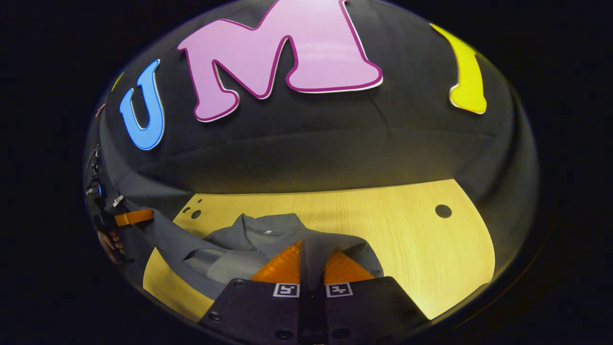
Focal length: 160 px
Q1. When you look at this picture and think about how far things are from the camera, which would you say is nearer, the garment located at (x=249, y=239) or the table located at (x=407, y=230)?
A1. table

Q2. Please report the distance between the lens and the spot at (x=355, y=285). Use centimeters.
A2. 6.1

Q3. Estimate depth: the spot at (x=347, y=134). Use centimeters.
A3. 28.1

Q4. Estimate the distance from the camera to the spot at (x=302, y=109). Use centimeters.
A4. 24.1

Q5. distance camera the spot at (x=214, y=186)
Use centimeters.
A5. 50.7

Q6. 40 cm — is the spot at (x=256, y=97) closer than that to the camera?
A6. Yes

